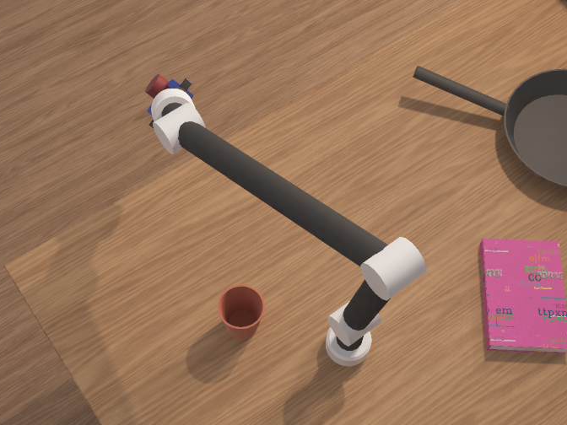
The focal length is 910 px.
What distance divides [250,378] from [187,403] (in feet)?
0.330

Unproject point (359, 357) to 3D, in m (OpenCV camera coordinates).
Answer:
(0.115, 0.218, 1.365)

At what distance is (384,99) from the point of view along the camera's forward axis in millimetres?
1613

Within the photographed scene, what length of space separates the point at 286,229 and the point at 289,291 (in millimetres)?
109

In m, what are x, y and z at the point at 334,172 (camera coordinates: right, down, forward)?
(0.087, -0.068, 1.544)

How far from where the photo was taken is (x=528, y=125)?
159.1cm

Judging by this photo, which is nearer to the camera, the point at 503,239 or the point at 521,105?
the point at 503,239

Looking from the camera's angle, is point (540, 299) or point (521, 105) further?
point (521, 105)

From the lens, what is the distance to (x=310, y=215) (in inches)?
43.95

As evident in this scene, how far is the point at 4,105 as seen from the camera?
2400mm

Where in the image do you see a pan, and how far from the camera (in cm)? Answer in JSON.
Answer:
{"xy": [564, 126], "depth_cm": 159.1}

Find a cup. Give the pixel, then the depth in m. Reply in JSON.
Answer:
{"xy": [241, 310], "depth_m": 1.425}

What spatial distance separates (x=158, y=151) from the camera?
2348mm

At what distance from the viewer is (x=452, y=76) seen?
5.378 feet

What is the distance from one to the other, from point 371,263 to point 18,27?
5.860 feet

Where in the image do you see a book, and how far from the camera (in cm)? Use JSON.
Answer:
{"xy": [524, 296], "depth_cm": 142.3}

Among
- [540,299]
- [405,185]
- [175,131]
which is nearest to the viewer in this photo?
[175,131]

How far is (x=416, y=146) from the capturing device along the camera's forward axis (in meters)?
1.571

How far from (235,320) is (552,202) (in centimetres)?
57.0

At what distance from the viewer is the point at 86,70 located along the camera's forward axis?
2.456m
